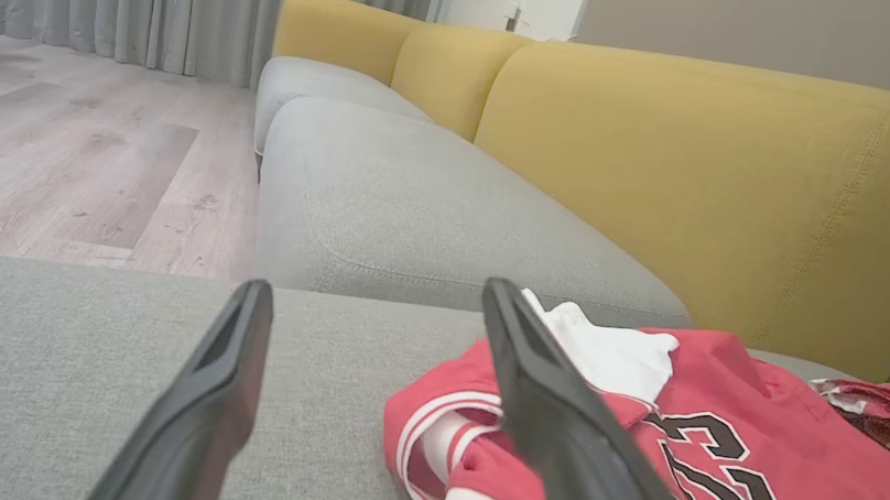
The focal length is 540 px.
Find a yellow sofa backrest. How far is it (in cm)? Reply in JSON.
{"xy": [792, 188], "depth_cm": 68.5}
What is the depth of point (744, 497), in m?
0.283
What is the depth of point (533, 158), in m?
1.309
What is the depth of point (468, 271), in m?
0.628
